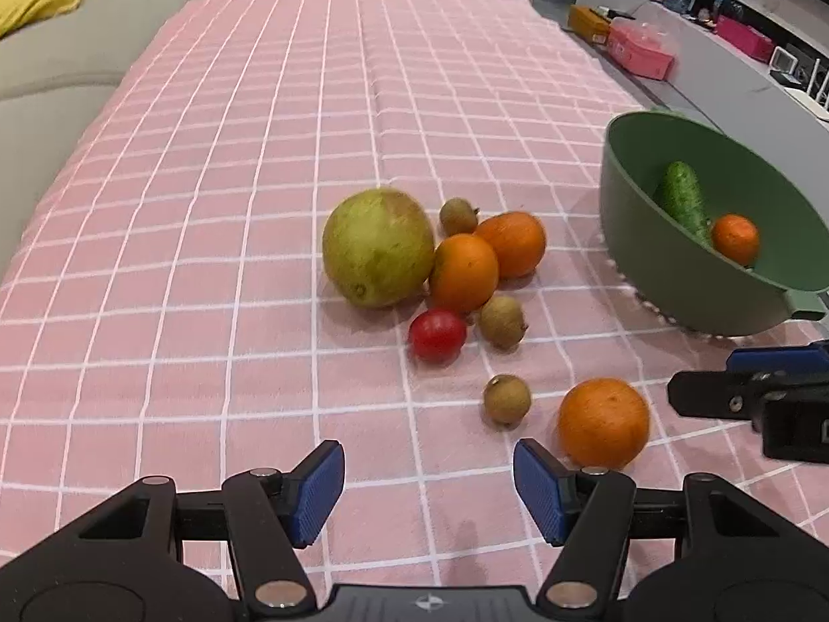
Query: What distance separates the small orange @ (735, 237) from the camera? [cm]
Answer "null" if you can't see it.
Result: 33.2 cm
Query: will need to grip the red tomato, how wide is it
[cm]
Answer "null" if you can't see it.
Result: 2.9 cm
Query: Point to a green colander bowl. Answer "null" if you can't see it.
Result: (637, 261)
